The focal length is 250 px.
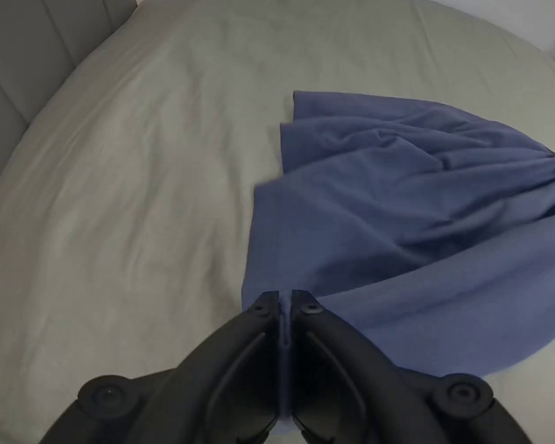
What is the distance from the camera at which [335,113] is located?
0.706 ft

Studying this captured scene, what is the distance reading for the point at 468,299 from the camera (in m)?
0.15

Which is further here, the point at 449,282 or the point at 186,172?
the point at 186,172

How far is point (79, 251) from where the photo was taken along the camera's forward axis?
169mm

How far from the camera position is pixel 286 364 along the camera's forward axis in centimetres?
9.4

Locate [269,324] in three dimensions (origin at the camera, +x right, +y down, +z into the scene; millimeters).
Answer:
(-3, 37, 87)

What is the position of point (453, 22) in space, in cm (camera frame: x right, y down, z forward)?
(38.5, -41.9, 33.1)

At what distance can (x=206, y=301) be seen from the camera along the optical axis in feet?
0.51

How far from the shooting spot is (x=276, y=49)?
0.865 feet

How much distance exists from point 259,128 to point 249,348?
0.18 meters

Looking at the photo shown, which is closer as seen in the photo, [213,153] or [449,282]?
[449,282]

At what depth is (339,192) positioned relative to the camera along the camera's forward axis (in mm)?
181

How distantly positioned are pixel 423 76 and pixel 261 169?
243 mm

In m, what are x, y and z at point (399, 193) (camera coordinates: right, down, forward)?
(0.097, -0.021, 0.183)

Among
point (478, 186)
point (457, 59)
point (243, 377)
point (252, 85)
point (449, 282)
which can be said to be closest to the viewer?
point (243, 377)

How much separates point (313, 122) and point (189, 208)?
127 mm

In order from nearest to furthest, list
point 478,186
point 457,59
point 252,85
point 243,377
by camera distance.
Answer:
point 243,377 < point 478,186 < point 252,85 < point 457,59

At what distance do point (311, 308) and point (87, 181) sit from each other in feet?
0.76

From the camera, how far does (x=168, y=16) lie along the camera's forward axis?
0.35m

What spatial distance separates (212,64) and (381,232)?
0.27 metres

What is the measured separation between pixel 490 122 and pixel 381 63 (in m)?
0.16

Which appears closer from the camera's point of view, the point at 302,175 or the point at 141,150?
the point at 302,175

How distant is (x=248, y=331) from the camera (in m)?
0.08
